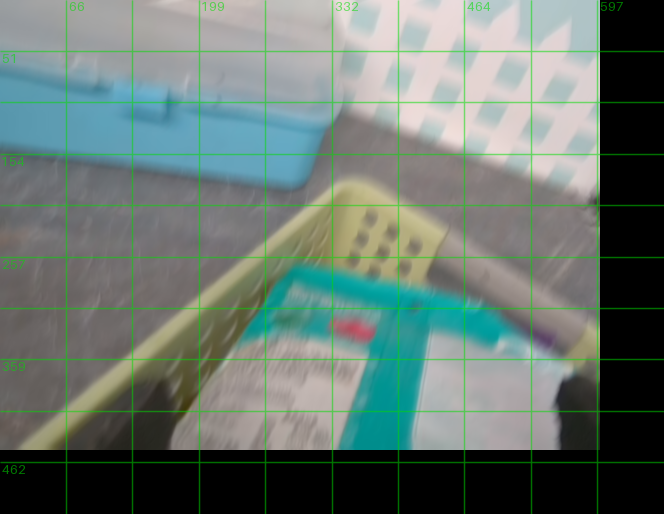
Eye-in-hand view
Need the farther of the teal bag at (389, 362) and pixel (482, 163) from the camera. Pixel (482, 163)
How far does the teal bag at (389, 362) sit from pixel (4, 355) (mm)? Roughly 188 millimetres
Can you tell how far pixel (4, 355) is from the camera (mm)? Roughly 230 millimetres
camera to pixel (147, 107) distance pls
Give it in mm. Roughly 289 millimetres
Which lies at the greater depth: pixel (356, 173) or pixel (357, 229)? Pixel (356, 173)
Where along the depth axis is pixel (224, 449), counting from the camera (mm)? Roughly 123 millimetres
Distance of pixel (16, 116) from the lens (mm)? Roughly 300 millimetres
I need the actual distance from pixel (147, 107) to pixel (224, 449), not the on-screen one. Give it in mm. Roughly 225 millimetres
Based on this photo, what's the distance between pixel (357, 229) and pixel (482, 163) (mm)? Roughly 286 millimetres
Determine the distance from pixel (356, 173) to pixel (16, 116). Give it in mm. Roughly 258 millimetres
